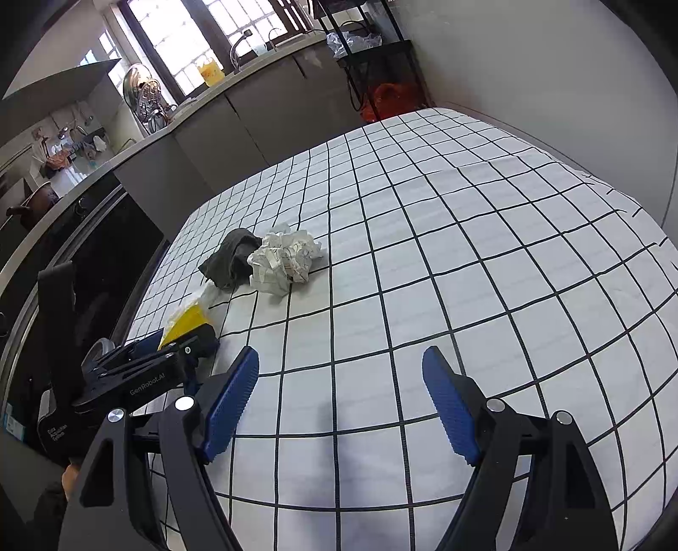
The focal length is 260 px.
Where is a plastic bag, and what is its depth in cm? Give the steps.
Location: (283, 259)
Opposite edges: (261, 291), (307, 231)
Size in pixels = sqrt((307 - 261)**2 + (291 - 231)**2) = 76 px
True size ~ 6.4 cm
Distance = focal length * true size / size in pixels = 260 * 6.4 / 76 = 21.9 cm
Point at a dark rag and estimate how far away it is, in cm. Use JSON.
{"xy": [227, 266], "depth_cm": 26.6}
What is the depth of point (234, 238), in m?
0.263
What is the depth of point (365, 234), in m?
0.239
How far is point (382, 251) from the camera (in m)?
0.216
